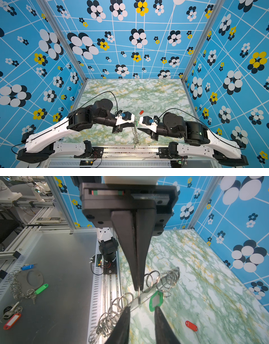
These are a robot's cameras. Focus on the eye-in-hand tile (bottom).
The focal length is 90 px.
distance from the red plastic-tagged silver key located at (191, 326) to the point at (88, 269) is roughly 54cm
The camera sees the point at (88, 269) at a depth of 50cm.
Looking through the camera, the red plastic-tagged silver key located at (191, 326) is about 39cm away.
The camera is separated from the point at (243, 334) by 40cm.
In this image, the depth of the point at (107, 215) is roughly 10cm.
The distance from the camera to the point at (151, 220) comes out to 10cm.
The scene depth at the point at (47, 283) is 43cm.
